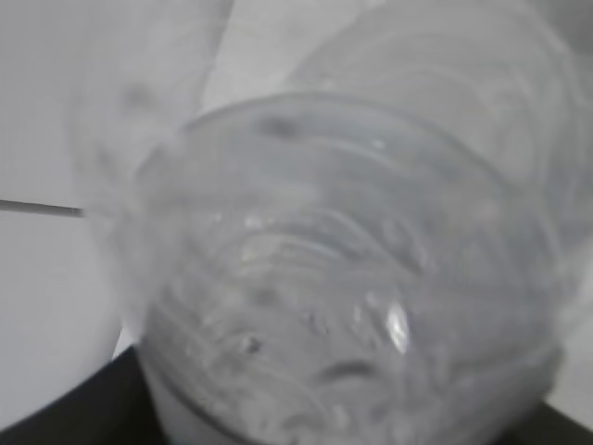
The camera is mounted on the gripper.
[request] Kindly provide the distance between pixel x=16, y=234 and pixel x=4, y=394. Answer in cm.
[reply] Approximately 13.4 cm
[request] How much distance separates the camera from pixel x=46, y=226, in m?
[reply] Approximately 0.340 m
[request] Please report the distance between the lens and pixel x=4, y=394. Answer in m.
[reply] Approximately 0.358 m
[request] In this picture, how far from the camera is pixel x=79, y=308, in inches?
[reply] Approximately 15.0 in
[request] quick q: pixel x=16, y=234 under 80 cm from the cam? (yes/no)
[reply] Yes
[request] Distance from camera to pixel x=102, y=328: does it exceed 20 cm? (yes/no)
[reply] Yes
